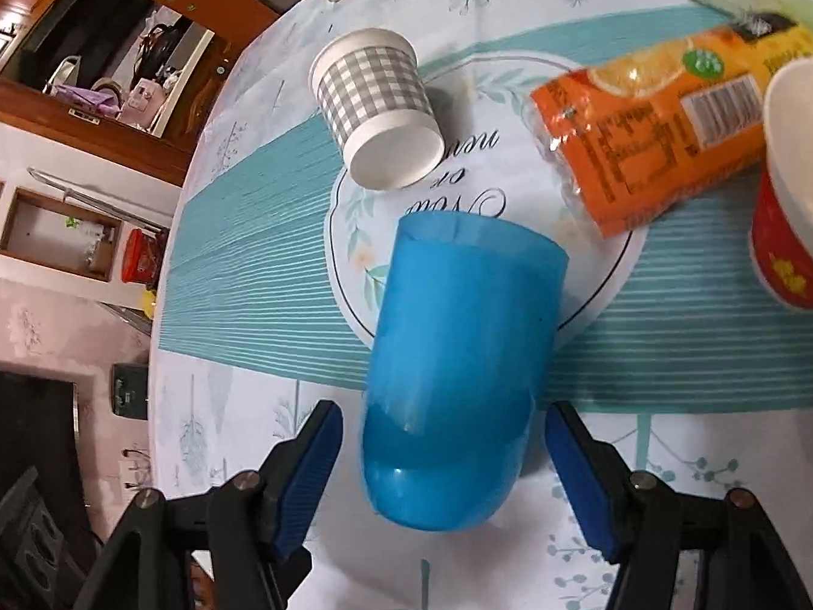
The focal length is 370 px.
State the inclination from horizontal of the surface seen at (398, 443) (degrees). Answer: 6
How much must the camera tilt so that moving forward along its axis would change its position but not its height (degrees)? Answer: 52
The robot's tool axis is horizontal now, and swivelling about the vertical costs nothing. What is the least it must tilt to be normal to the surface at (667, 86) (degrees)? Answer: 80
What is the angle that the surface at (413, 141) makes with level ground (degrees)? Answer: 84
